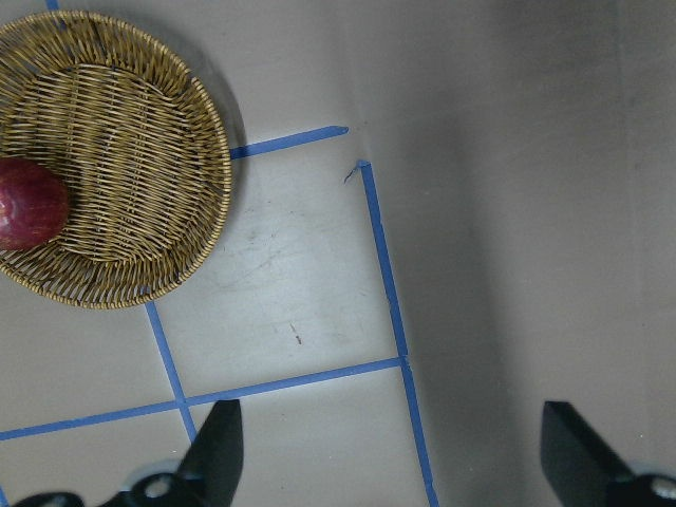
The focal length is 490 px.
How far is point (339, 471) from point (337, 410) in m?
0.073

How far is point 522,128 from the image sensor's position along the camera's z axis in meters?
0.441

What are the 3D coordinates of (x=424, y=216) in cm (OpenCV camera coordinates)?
(7.6, -3.4, 45.9)

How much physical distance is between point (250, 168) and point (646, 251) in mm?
384

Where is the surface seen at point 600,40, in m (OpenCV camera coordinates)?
(0.225, -0.185, 0.424)

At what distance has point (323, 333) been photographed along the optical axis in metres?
0.486

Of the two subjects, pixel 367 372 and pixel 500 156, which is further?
pixel 367 372

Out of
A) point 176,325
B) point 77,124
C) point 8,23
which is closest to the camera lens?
point 8,23

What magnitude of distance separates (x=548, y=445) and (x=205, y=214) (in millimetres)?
363

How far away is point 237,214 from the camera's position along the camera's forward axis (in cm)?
45.9

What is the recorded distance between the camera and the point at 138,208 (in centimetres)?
45.0

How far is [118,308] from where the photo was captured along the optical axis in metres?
0.481

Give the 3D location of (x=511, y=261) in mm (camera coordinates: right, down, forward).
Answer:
(162, 9, 468)

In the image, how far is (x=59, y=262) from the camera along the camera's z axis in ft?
1.489

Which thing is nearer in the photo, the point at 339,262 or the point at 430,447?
the point at 339,262

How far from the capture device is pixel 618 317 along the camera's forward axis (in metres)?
0.481

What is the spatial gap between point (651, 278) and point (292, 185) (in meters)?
0.358

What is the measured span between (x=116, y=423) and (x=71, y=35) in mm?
373

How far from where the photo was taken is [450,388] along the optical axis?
499 mm

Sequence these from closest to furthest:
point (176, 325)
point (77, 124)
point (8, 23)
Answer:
point (8, 23) < point (77, 124) < point (176, 325)

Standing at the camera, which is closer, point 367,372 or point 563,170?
point 563,170

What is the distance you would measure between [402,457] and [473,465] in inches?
3.00

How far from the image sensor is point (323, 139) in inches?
17.45
